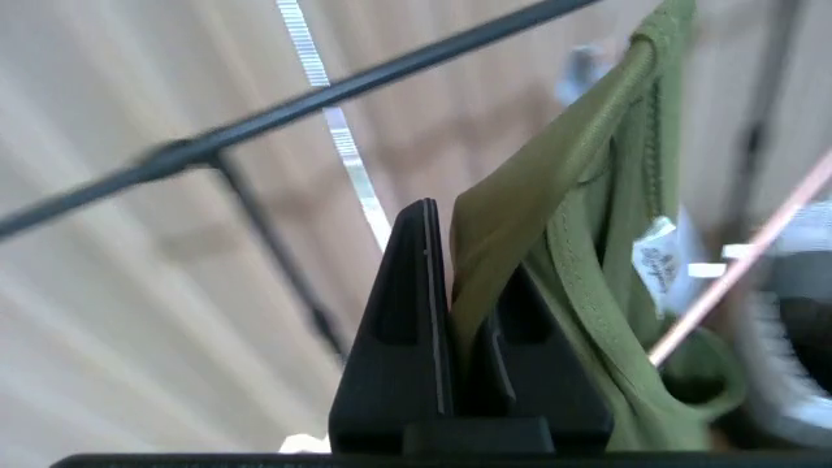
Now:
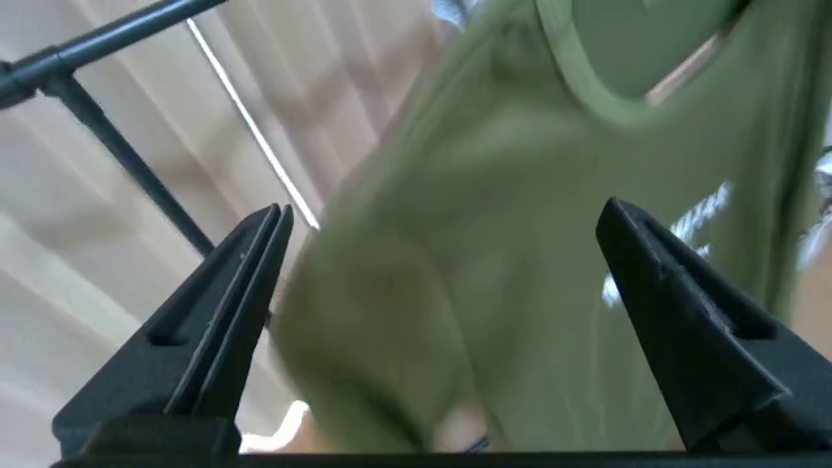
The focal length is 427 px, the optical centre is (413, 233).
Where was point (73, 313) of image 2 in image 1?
[181, 315]
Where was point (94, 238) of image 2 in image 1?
[208, 254]
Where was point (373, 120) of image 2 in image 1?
[470, 170]
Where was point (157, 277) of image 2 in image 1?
[254, 292]
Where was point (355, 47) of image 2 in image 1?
[465, 103]
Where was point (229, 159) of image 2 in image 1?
[332, 197]
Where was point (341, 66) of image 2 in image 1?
[447, 121]
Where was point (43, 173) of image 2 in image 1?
[179, 198]
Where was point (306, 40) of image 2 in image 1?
[419, 96]
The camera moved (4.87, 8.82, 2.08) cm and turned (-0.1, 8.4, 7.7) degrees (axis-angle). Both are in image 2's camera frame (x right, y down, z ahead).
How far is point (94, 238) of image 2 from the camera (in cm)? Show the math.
Match in image 1: (208, 254)
Lens distortion: small
With the camera's turn undone = (208, 254) rotated by (0.1, -8.4, -7.7) degrees = (130, 289)
Shift in y = 289 - 238 = 51 px
Pixels from centre = 289 - 233 = 56 px
Depth = (focal length * move down - pixels from centre * move ahead) / shift = (427 * 8.82 - 56 * 2.08) / 51 = (3766.14 - 116.48) / 51 = 3649.66 / 51 = 71.6 cm
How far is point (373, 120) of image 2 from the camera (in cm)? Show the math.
Match in image 1: (470, 170)
Lens distortion: small
With the camera's turn undone = (470, 170) rotated by (0.1, -8.4, -7.7) degrees = (398, 167)
Shift in y = 167 - 120 = 47 px
Pixels from centre = 167 - 233 = -66 px
Depth = (focal length * move down - pixels from centre * move ahead) / shift = (427 * 8.82 - (-66) * 2.08) / 47 = (3766.14 - (-137.28)) / 47 = 3903.42 / 47 = 83.1 cm
